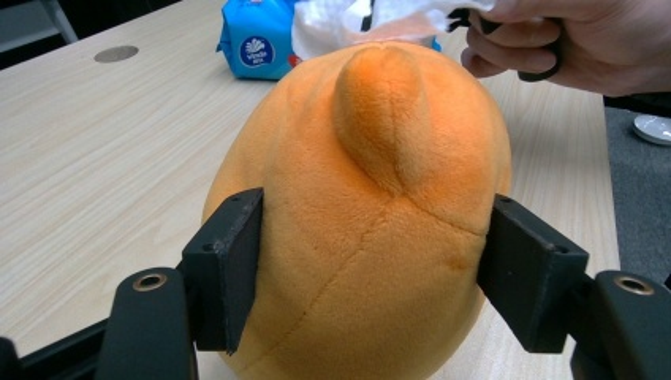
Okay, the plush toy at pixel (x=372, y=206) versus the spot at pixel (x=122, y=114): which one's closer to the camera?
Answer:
The plush toy at pixel (x=372, y=206)
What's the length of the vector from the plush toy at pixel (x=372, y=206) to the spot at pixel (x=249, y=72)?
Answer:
~11.9 inches
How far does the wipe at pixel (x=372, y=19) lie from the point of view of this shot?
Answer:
~5.3 inches
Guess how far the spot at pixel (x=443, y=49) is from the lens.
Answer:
~15.5 inches
